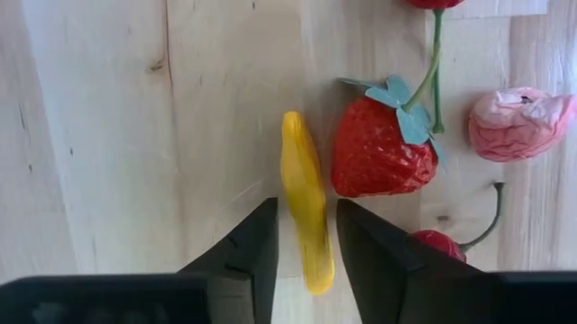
In this picture, how far from the camera is the yellow banana slice at x=305, y=211?
A) 102 mm
B) 259 mm
C) 163 mm
D) 64 mm
A
Seen from the camera, which is farther off, the spot at pixel x=332, y=15 or the strawberry at x=377, y=148?
A) the spot at pixel x=332, y=15
B) the strawberry at x=377, y=148
A
the spot at pixel x=241, y=76 further than 40 mm from cam
A) No
B) Yes
B
